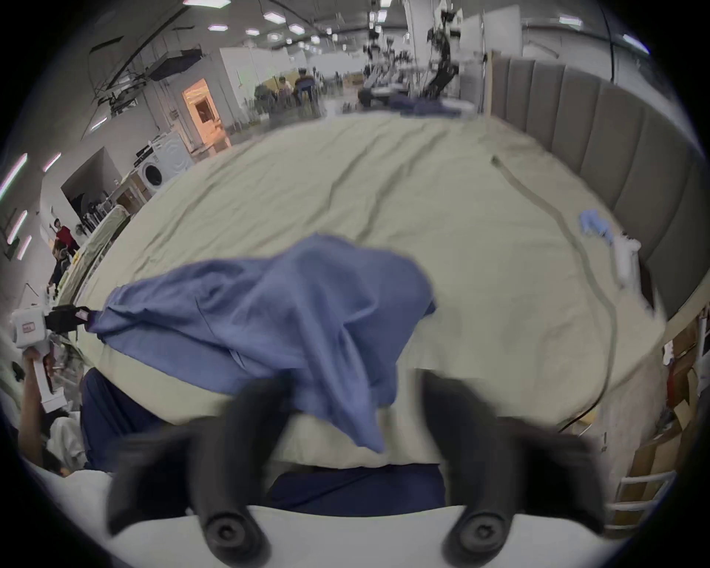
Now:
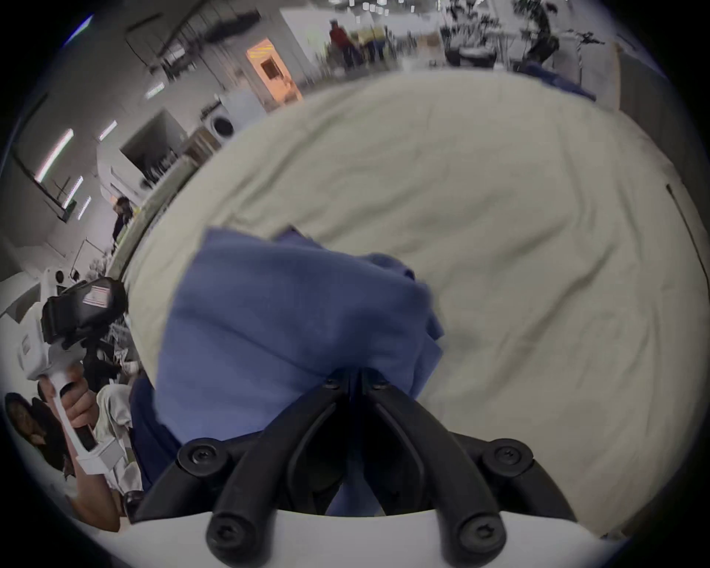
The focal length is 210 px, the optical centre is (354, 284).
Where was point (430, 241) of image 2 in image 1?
[217, 255]
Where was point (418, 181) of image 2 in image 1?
[227, 227]
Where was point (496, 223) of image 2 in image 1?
[248, 240]
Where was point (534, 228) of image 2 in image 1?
[267, 236]
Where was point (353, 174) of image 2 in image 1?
[204, 228]
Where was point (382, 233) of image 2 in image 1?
[202, 256]
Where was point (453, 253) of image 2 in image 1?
[223, 258]
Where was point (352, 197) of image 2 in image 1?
[199, 241]
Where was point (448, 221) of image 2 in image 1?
[228, 245]
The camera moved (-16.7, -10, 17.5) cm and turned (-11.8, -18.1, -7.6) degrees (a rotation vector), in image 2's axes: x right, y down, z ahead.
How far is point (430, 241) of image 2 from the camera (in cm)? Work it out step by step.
Same point in image 1: (217, 255)
Lens distortion: too large to triangulate
Depth by eye ≈ 15.1 cm
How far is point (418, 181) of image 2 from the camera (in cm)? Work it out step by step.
Same point in image 1: (227, 227)
Lens distortion: too large to triangulate
Depth by eye ≈ 18.6 cm
